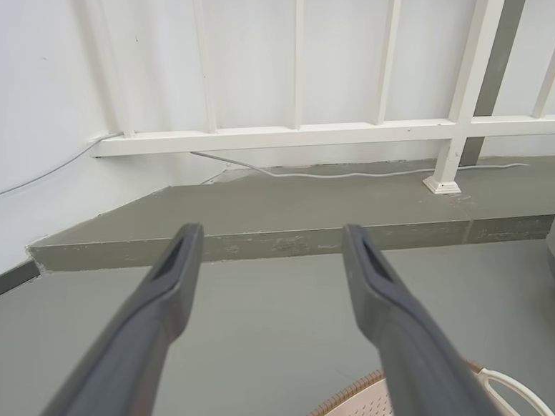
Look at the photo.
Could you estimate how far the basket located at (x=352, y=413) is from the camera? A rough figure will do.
Roughly 428 mm from the viewpoint.

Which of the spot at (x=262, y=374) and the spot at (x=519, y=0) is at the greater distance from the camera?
I think the spot at (x=519, y=0).

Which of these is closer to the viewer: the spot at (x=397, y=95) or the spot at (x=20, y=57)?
The spot at (x=20, y=57), by the look of it.

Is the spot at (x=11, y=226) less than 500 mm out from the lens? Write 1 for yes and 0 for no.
0

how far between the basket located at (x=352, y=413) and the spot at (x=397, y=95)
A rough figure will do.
Estimated: 879 mm.

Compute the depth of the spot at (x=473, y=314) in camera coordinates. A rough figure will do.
Around 683 mm.

